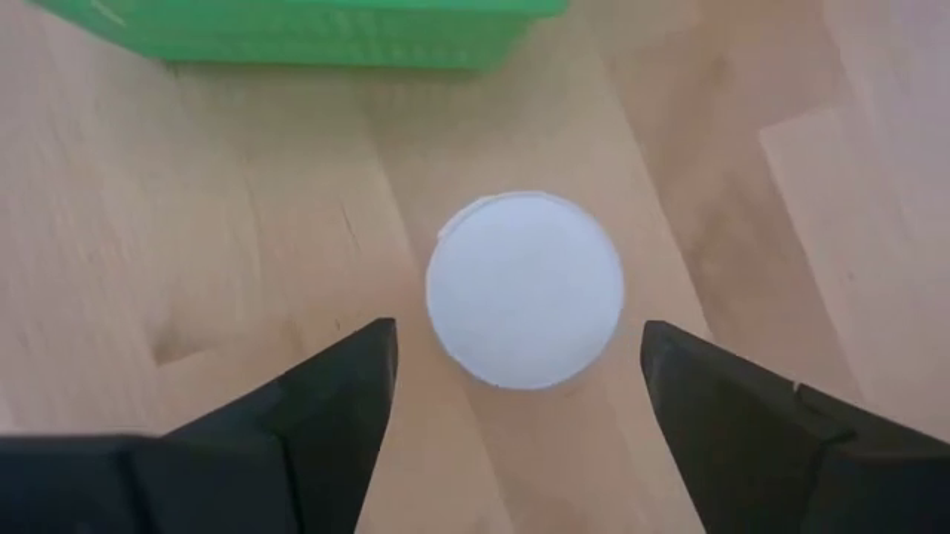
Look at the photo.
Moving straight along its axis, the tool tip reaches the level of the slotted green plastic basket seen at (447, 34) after 6.1 cm.
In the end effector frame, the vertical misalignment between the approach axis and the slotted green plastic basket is 7.0 cm up.
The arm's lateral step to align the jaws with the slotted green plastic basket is 1.8 cm to the left.
